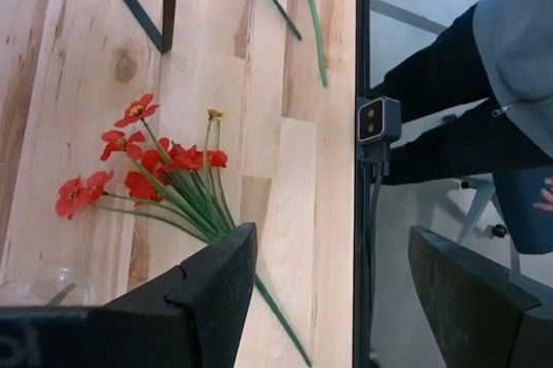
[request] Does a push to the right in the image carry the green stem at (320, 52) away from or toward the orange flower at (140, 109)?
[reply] away from
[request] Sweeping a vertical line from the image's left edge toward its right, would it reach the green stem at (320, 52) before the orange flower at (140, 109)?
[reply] no
